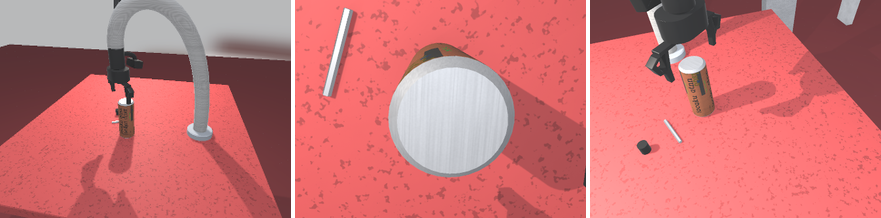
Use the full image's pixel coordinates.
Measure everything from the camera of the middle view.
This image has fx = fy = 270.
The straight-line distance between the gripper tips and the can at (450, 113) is 25 mm.
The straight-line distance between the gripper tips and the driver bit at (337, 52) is 165 mm.
